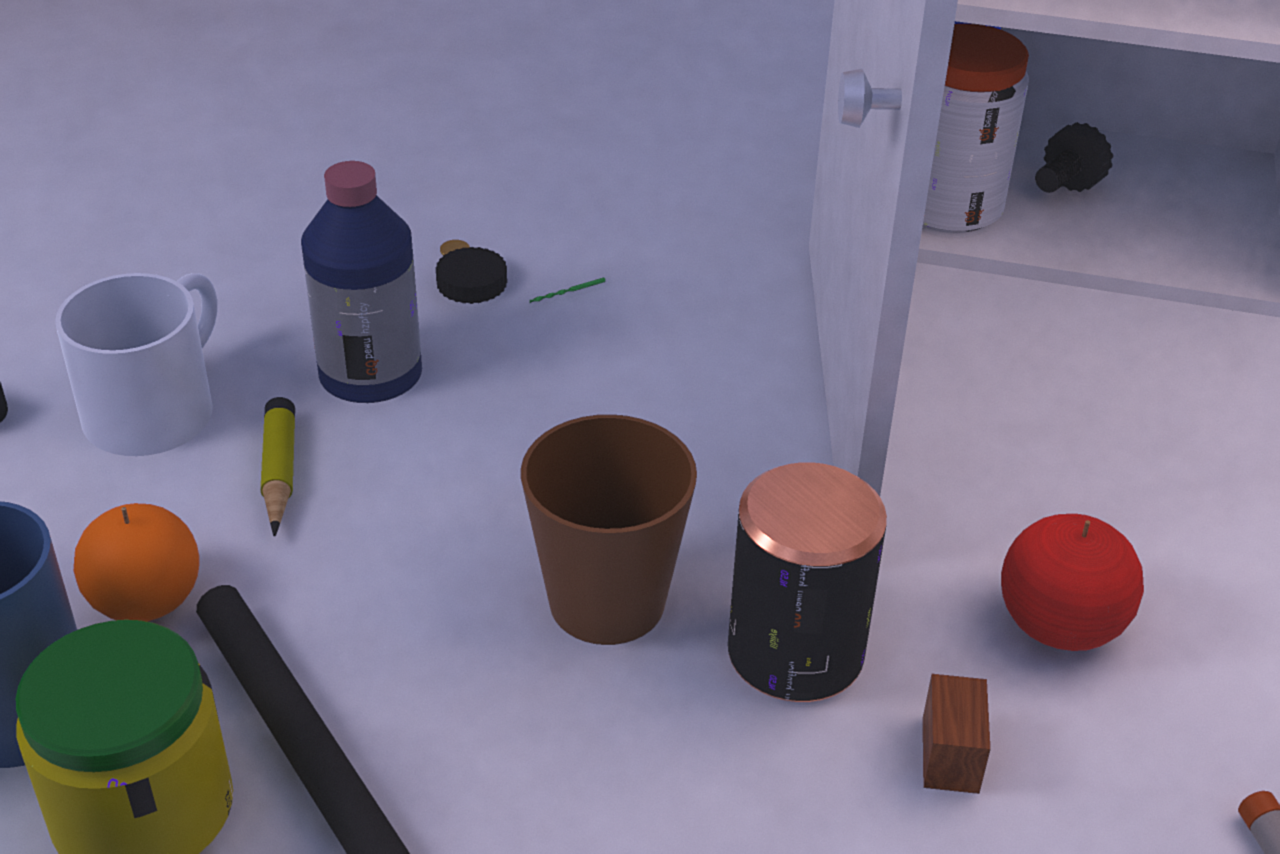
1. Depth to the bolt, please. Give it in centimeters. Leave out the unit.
122.4
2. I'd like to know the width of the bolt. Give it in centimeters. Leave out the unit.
5.0
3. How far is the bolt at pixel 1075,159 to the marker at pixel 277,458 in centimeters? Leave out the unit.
61.7
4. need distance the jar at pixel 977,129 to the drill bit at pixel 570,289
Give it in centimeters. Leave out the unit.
29.7
